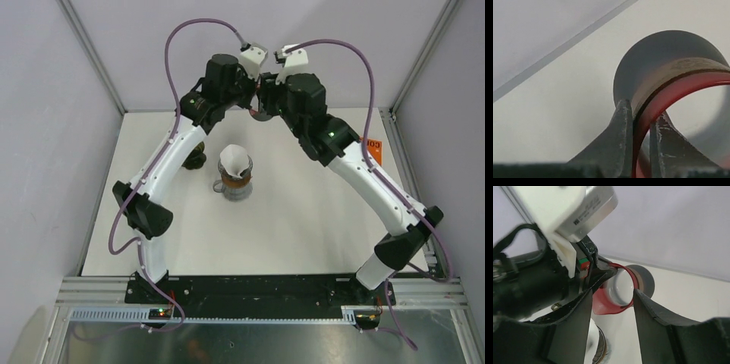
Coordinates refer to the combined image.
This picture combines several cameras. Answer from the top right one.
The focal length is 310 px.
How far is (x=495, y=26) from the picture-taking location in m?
0.482

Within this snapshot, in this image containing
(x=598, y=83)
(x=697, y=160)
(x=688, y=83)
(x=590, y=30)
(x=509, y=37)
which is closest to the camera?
(x=697, y=160)

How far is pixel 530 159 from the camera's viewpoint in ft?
1.781

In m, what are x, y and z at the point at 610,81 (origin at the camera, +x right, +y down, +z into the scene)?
(0.000, -0.013, 0.547)

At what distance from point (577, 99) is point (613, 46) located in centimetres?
11.4

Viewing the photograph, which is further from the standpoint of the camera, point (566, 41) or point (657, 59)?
point (566, 41)

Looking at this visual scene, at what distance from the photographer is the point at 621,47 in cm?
56.2

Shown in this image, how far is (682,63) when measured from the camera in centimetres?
15.3

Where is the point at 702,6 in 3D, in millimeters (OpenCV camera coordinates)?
(165, -151, 544)

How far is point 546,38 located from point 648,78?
1.431 ft

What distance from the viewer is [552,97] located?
56.7 centimetres

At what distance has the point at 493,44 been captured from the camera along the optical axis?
51.0 centimetres

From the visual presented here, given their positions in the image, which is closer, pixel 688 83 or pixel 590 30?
pixel 688 83

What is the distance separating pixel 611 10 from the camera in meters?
0.592

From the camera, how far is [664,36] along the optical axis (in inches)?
8.08

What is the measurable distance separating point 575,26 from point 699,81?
19.04 inches

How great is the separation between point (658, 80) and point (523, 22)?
15.94 inches

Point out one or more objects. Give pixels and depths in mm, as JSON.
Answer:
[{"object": "cup", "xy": [666, 49], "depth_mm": 190}]
